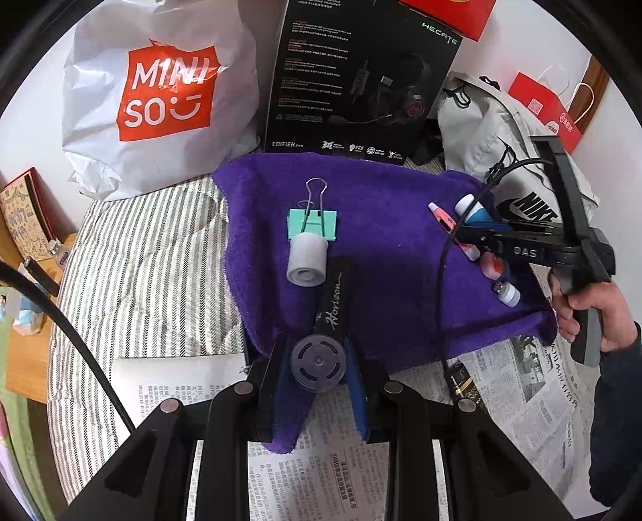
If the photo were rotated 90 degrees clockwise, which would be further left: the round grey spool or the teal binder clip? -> The round grey spool.
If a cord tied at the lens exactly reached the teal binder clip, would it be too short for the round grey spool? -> No.
